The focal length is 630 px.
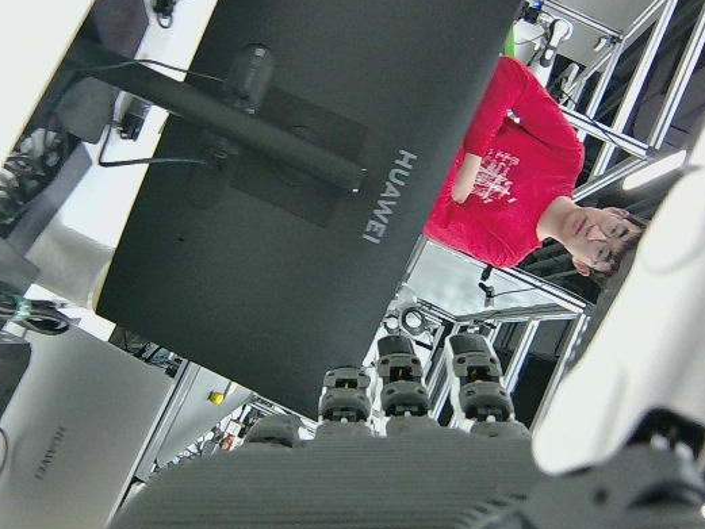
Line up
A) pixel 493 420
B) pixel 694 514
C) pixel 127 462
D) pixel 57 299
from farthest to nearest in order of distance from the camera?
pixel 57 299
pixel 127 462
pixel 493 420
pixel 694 514

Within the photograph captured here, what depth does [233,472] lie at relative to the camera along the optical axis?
0.111m

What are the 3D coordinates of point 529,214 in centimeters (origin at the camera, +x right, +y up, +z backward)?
(47.9, 13.6, -170.0)

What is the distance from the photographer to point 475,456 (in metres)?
0.116

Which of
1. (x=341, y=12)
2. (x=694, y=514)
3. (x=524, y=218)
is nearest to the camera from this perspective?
(x=694, y=514)

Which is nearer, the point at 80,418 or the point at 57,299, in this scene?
the point at 80,418

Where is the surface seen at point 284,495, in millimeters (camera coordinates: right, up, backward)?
(-11, -39, -106)

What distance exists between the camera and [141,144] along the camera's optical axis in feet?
2.977

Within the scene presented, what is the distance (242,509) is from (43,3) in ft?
1.563

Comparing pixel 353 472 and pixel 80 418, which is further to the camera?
pixel 80 418

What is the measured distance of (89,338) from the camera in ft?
2.649

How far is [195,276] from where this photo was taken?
710mm

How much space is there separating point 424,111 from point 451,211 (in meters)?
1.054

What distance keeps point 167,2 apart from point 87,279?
35.4cm

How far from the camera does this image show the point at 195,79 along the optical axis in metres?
0.700

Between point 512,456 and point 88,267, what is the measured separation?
0.721 meters

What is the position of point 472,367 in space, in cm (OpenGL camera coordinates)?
(4.3, -3.7, -22.7)

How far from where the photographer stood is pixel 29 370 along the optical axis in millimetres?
819

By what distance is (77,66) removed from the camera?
0.609 m

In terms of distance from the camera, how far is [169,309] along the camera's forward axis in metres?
0.718

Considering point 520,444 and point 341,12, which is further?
point 341,12
